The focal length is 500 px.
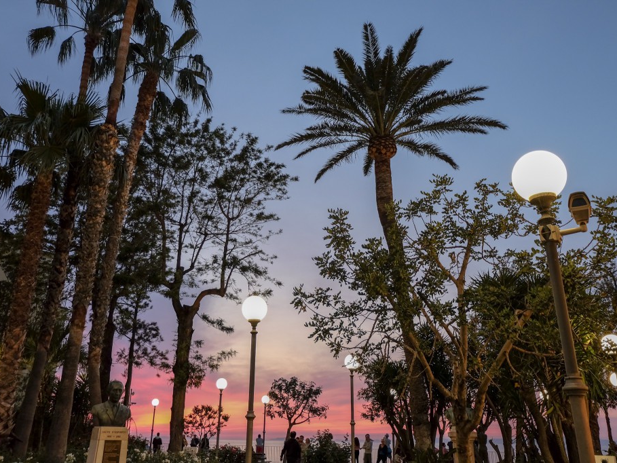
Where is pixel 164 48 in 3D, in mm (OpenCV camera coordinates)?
(-4841, -6155, 16955)

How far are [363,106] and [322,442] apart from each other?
1532 cm

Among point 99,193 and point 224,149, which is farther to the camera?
point 224,149

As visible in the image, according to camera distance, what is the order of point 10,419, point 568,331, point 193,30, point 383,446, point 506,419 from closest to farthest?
point 568,331 < point 10,419 < point 506,419 < point 193,30 < point 383,446

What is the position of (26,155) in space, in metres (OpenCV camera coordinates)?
(-6.97, -1.89, 12.42)

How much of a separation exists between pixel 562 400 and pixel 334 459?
12097mm

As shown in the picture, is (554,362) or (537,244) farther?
(554,362)

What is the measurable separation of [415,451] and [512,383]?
11.1ft

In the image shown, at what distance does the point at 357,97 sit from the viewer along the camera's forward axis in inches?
701

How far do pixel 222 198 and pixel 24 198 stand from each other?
913 cm

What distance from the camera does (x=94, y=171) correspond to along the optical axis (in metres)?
13.6

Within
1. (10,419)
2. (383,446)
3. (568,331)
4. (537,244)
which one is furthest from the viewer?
(383,446)

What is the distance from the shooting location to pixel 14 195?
51.3ft

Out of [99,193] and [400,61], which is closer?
[99,193]

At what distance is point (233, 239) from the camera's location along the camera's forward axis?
23.5m

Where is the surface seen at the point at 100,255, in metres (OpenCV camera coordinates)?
(-9.45, 1.09, 22.85)

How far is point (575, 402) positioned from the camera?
4.14 m

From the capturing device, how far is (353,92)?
17.8 m

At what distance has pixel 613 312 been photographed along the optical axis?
921cm

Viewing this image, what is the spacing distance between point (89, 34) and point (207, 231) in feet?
31.7

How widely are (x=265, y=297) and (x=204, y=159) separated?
7.06 metres

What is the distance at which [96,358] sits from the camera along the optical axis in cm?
1375

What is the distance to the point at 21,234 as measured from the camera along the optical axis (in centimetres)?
2052
